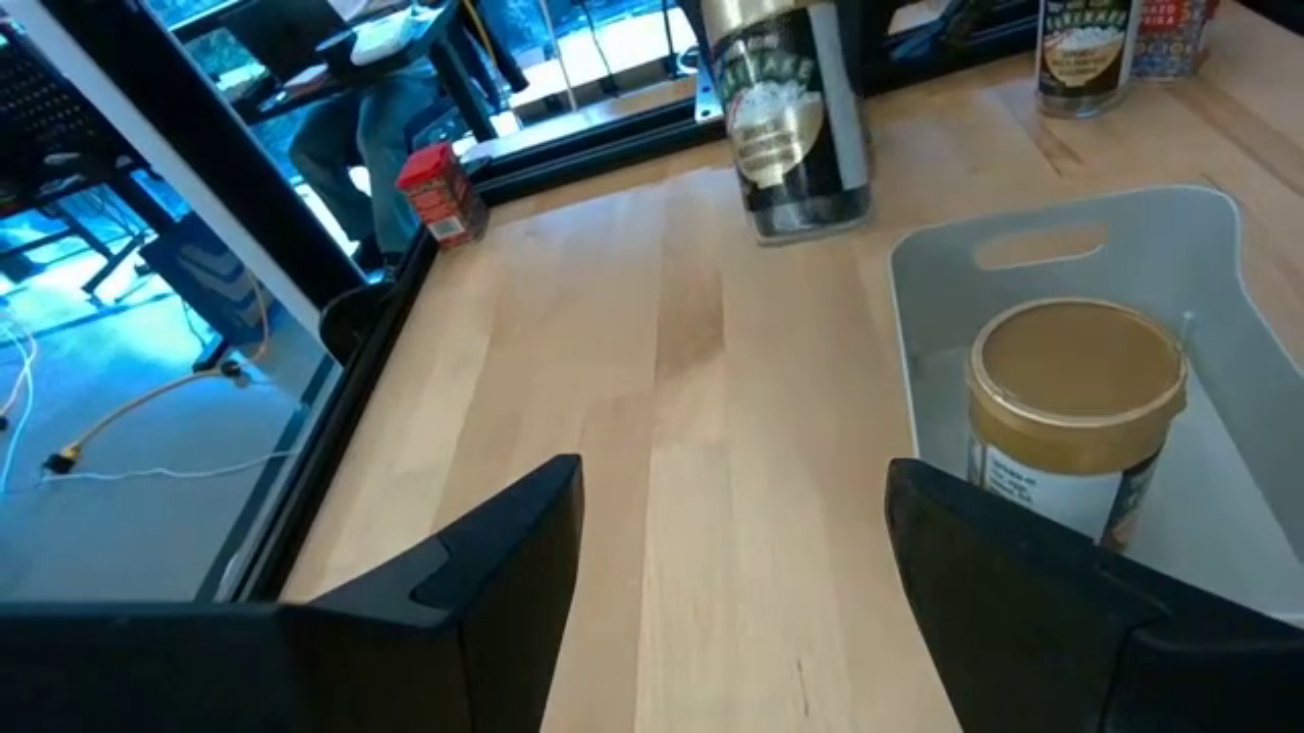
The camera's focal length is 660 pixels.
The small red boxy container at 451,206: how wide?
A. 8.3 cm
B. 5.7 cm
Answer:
B
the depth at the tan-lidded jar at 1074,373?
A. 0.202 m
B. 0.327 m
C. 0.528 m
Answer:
A
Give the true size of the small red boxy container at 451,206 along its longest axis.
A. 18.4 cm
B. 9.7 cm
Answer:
B
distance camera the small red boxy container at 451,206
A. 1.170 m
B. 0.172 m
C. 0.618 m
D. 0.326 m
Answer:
C
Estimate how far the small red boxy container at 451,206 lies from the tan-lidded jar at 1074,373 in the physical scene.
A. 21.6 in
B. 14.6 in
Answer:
A
